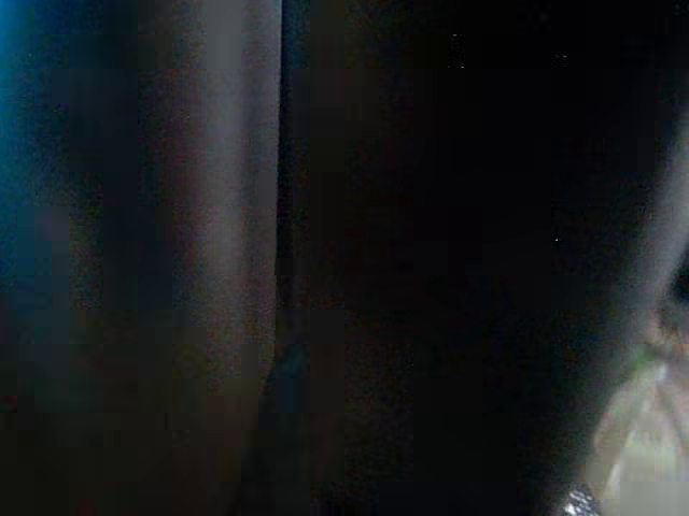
Input: Where along the depth axis is pixel 401,59, counting from the camera? Reply in plain English.
Output: Measured from the camera, pixel 401,59 is 5 inches away.
Input: Guess how far pixel 607,192 is from the lens. Reply in plain English.
Output: The z-distance from the camera to pixel 607,192 is 5 inches.
Input: Camera-to-pixel 634,184 range? Reply in plain English.
Output: The camera is separated from pixel 634,184 by 5 inches.
Input: What is the depth value of pixel 594,195? Reply in plain English.
Output: From the viewpoint of this photo, pixel 594,195 is 5 inches away.
Input: Need depth of pixel 631,70 from the camera. Reply in plain English.
Output: In camera coordinates, pixel 631,70 has a depth of 4 inches.
Input: Find the distance between pixel 607,192 and pixel 453,71. Reply in plain English.
Output: Pixel 607,192 and pixel 453,71 sit about 2 inches from each other.
Input: From where this photo was taken, how far away is pixel 453,71? Reply in plain English.
Output: Pixel 453,71 lies at roughly 5 inches from the camera.
